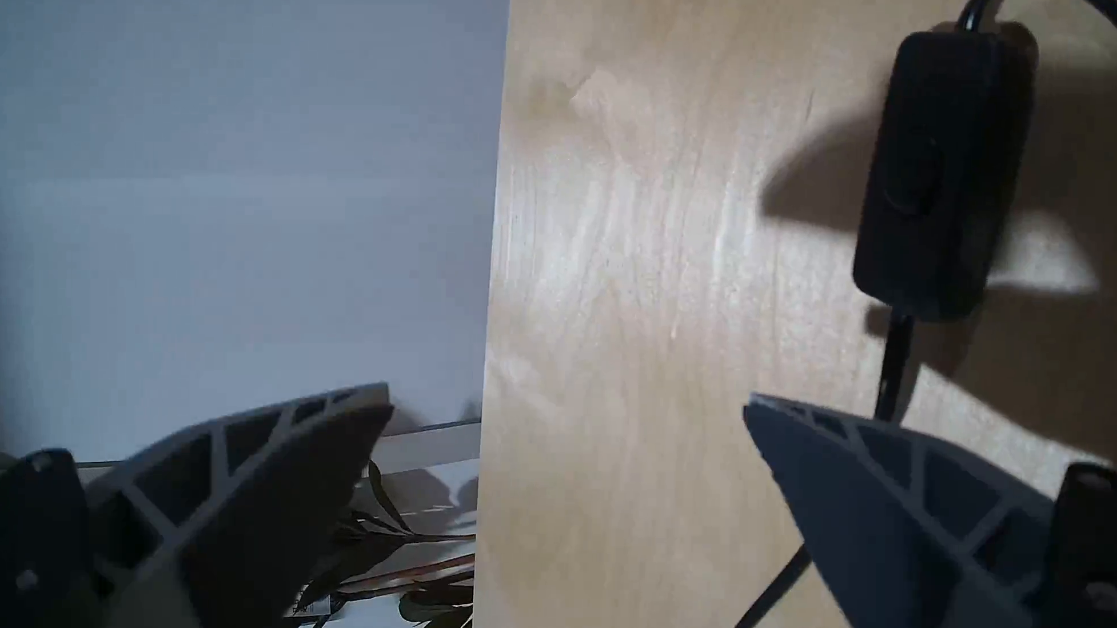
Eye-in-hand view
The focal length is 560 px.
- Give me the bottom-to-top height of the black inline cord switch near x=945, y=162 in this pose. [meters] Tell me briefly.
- I'd say 0.019 m.
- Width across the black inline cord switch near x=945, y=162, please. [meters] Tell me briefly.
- 0.029 m wide.
